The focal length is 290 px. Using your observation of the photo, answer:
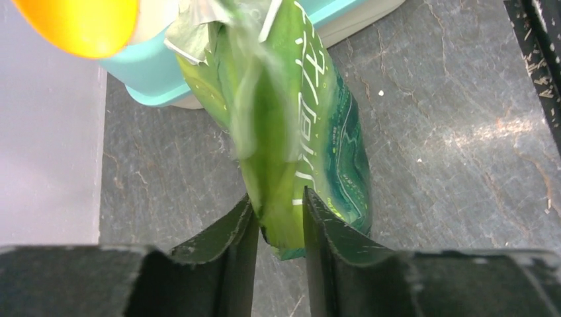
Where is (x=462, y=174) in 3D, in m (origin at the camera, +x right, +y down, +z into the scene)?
(0.196, 0.017, 0.312)

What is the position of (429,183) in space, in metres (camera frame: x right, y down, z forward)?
(0.164, 0.028, 0.325)

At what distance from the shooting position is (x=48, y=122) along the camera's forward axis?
0.524 meters

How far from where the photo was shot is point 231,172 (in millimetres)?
443

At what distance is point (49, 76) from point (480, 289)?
2.357 feet

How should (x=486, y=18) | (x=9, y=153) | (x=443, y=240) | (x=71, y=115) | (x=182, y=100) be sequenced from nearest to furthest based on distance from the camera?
1. (x=443, y=240)
2. (x=486, y=18)
3. (x=182, y=100)
4. (x=9, y=153)
5. (x=71, y=115)

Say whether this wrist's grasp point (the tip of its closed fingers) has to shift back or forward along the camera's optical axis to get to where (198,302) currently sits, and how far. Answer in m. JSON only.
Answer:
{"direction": "back", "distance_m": 0.098}

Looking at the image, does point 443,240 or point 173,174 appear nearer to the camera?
point 443,240

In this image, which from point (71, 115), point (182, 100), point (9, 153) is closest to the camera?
point (182, 100)

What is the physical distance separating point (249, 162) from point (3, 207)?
536 millimetres

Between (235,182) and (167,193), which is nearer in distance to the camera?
(235,182)

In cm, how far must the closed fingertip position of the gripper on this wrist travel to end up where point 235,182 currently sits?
29.6

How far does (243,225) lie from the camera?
0.097 m

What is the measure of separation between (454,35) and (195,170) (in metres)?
0.413

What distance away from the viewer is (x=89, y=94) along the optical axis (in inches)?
23.84

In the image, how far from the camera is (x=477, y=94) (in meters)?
0.320

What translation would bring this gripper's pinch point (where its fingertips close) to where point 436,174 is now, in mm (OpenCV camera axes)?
(174, -2, 174)

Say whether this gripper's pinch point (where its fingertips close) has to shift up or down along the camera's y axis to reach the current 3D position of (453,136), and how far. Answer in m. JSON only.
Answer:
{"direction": "up", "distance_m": 0.045}

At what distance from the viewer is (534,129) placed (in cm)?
29.2

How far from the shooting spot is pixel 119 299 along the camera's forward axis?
0.030m

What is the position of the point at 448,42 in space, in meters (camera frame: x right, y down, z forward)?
(0.198, -0.142, 0.343)

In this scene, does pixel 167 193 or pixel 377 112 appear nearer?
pixel 377 112

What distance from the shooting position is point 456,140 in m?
0.321

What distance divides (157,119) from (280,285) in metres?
0.374

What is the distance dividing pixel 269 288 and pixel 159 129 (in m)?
0.344

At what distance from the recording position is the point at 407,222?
327 mm

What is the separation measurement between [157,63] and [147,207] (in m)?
0.273
